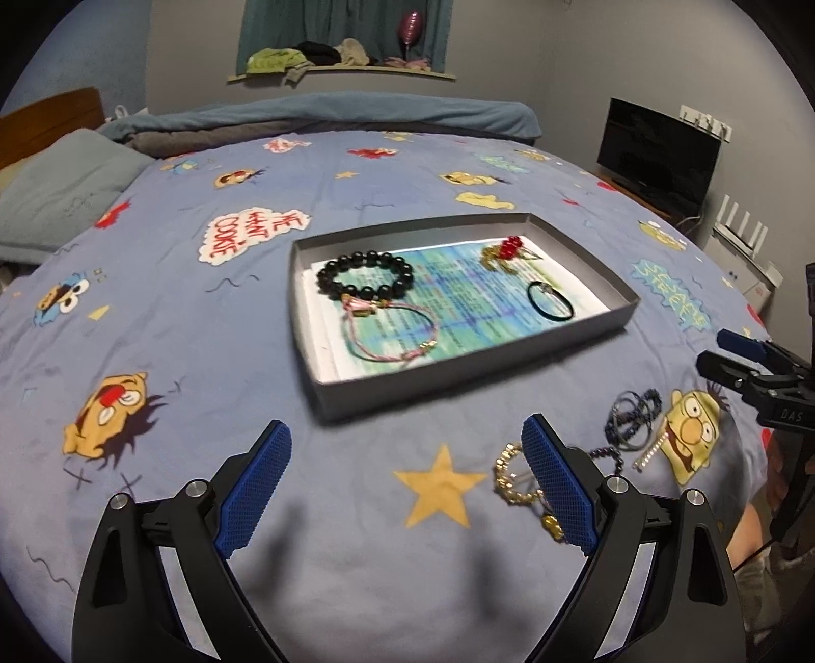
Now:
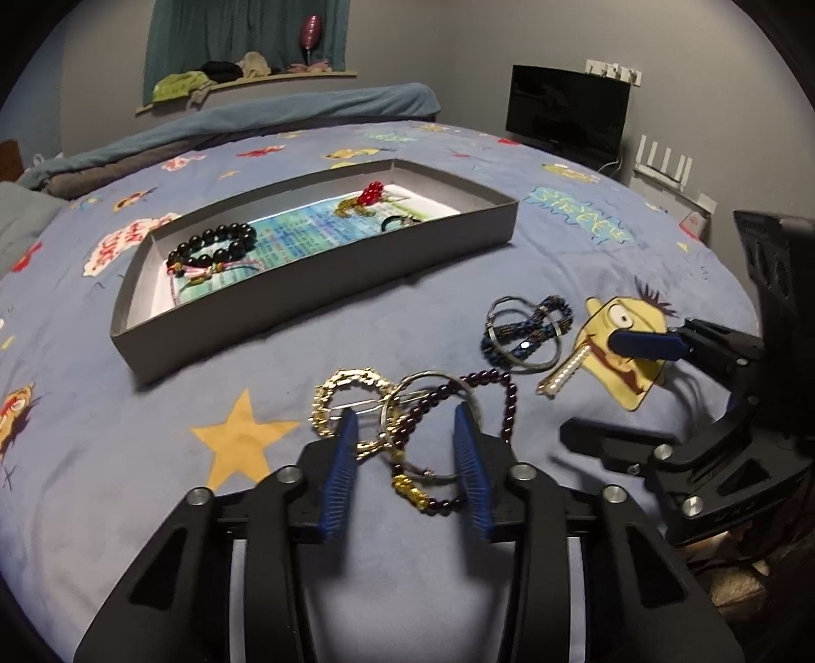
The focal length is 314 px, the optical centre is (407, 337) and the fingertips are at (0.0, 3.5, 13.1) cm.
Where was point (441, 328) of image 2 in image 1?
[581, 410]
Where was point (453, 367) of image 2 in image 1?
[587, 443]
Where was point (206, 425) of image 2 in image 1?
[410, 471]
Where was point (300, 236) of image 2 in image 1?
[456, 284]
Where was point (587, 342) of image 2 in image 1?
[666, 429]
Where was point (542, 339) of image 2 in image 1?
[640, 425]
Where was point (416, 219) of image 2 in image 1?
[554, 290]
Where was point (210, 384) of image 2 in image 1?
[410, 435]
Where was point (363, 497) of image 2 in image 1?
[522, 531]
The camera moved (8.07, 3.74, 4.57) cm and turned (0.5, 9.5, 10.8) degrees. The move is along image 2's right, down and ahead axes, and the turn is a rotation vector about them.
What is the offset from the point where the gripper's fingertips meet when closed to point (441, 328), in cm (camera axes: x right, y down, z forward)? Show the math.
Same point in image 1: (581, 410)
Lens distortion: too large to triangulate
Depth by eye ≈ 17.1 cm
Right of the camera = (x - centre x) * depth / focal length = (441 - 407) * 17.1 / 314 = 1.9 cm
Down from the camera = (y - centre y) * depth / focal length = (328 - 337) * 17.1 / 314 = -0.5 cm
Offset = (right, down, depth) - fingertips = (1.9, -0.5, 17.1) - (0.0, 3.5, 13.1) = (1.9, -4.0, 4.0) cm
If I closed now, would that point be between the fingertips? no
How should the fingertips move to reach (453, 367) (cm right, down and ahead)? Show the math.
Same point in image 1: (587, 443)
Lens distortion: too large to triangulate
Depth by eye ≈ 15.3 cm
Right of the camera = (x - centre x) * depth / focal length = (453 - 407) * 15.3 / 314 = 2.2 cm
Down from the camera = (y - centre y) * depth / focal length = (367 - 337) * 15.3 / 314 = 1.5 cm
Offset = (right, down, depth) - fingertips = (2.2, 1.5, 15.3) - (0.0, 3.5, 13.1) = (2.2, -2.0, 2.2) cm
If I closed now, would that point be between the fingertips? no
